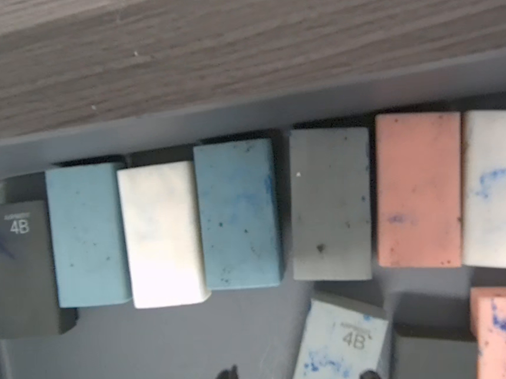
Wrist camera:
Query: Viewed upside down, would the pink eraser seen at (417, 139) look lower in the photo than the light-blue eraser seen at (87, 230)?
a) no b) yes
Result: b) yes
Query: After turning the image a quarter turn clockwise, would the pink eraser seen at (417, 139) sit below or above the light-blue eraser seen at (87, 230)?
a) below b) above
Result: a) below
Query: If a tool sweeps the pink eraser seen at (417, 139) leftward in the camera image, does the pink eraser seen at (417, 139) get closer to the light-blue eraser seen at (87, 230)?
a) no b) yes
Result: b) yes
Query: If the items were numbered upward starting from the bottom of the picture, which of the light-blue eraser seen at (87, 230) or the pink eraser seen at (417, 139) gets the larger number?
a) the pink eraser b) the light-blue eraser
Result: a) the pink eraser
